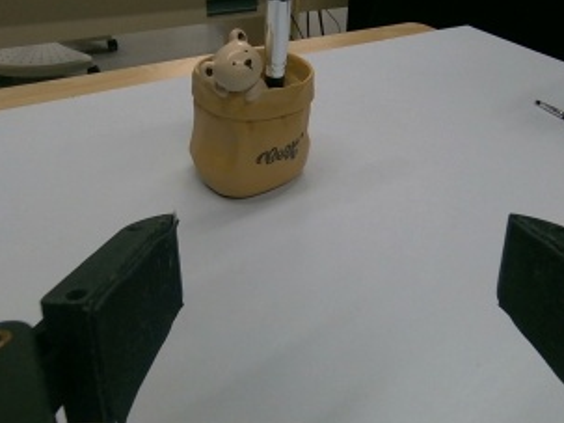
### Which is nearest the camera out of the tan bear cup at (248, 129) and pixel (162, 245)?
pixel (162, 245)

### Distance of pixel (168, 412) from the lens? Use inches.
6.8

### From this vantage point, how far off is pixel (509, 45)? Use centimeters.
58.4

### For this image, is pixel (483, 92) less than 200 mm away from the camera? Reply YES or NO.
NO

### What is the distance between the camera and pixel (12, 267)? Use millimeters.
229

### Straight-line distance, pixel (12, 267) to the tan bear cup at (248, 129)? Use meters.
0.154

